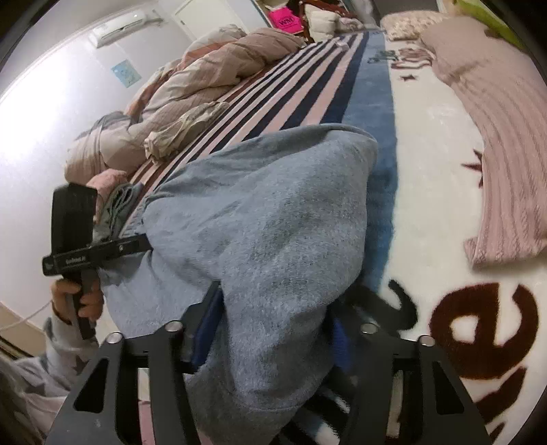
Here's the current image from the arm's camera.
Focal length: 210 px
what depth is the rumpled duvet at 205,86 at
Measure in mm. Around 653 millimeters
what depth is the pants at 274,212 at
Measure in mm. Around 102 millimeters
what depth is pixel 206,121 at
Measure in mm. Around 484 millimeters
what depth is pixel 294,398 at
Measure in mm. Around 75 millimeters
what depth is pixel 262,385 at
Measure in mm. Around 72 millimeters
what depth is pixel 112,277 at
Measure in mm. Around 192 millimeters
